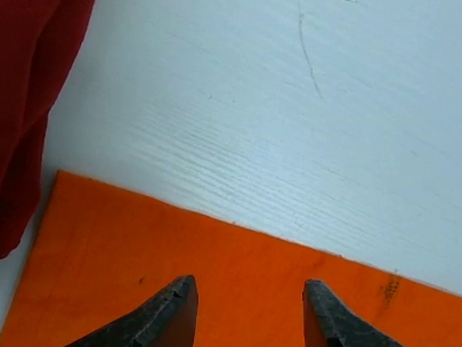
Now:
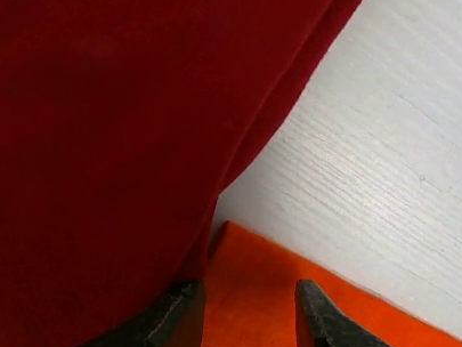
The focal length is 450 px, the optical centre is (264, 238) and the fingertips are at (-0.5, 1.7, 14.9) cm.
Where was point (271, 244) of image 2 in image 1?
[103, 184]
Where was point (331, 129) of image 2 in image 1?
[125, 67]
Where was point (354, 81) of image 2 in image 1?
[131, 26]
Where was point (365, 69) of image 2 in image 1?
[137, 15]
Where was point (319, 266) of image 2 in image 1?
[153, 198]
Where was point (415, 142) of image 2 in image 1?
[196, 68]
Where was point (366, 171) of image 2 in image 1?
[164, 98]
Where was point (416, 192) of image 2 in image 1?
[207, 107]
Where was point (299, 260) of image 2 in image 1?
[133, 195]
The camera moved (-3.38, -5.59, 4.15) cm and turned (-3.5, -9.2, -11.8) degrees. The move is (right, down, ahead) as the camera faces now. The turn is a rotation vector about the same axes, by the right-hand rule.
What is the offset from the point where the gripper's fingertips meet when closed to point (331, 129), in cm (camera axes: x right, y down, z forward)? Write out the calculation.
Same point in image 1: (125, 67)
Lens distortion: small
Corrected for the turn = (125, 67) rotated by (3.5, 9.2, 11.8) degrees = (238, 23)
Parallax in y = 23 - 129 = -106 px
Pixels from centre = 23 - 238 = -215 px
Depth = (focal length × move down - pixels from centre × move ahead) / parallax = (450 × (-5.59) - (-215) × 4.15) / (-106) = (-2515.5 - (-892.25)) / (-106) = -1623.25 / (-106) = 15.3 cm
Right of the camera = (x - centre x) × depth / focal length = (331 - 264) × 15.3 / 450 = 2.3 cm
Down from the camera = (y - centre y) × depth / focal length = (129 - 238) × 15.3 / 450 = -3.7 cm
From the fingertips = (right, down, depth) - fingertips = (2.3, -3.7, 15.3) - (-0.5, 1.7, 14.9) = (2.8, -5.4, 0.4) cm
Between the fingers? no
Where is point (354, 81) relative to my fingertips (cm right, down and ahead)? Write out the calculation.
Same point in image 1: (131, 26)
Lens distortion: small
Corrected for the turn = (131, 26) rotated by (3.5, 9.2, 11.8) degrees = (252, -18)
Parallax in x = 252 - 354 = -102 px
Pixels from centre = 252 - 264 = -12 px
Depth = (focal length × move right - pixels from centre × move ahead) / parallax = (450 × (-3.38) - (-12) × 4.15) / (-102) = (-1521 - (-49.8)) / (-102) = -1471.2 / (-102) = 14.4 cm
Right of the camera = (x - centre x) × depth / focal length = (354 - 264) × 14.4 / 450 = 2.9 cm
Down from the camera = (y - centre y) × depth / focal length = (81 - 238) × 14.4 / 450 = -5.0 cm
From the fingertips = (right, down, depth) - fingertips = (2.9, -5.0, 14.4) - (-0.5, 1.7, 14.9) = (3.4, -6.7, -0.5) cm
Between the fingers? no
